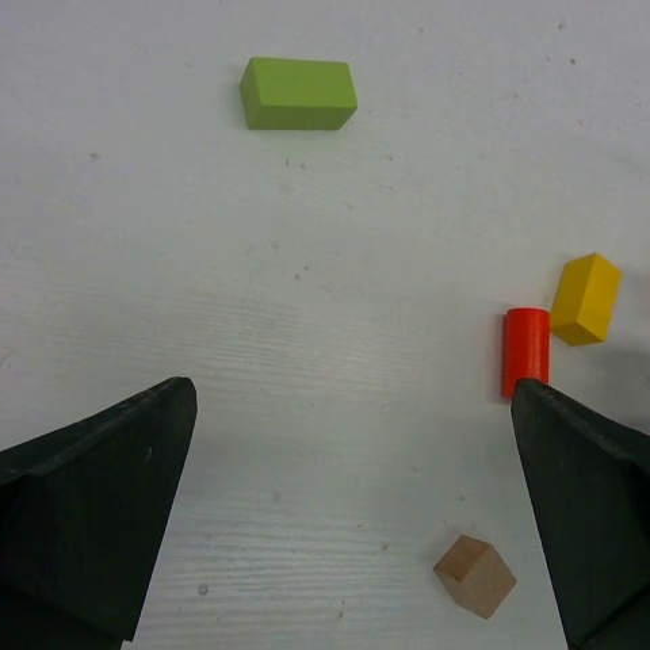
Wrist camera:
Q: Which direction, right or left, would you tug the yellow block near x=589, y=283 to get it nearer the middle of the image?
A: Left.
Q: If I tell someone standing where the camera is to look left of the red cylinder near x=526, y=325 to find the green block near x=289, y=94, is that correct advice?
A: Yes.
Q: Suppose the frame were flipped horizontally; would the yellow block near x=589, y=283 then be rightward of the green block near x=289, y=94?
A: No.
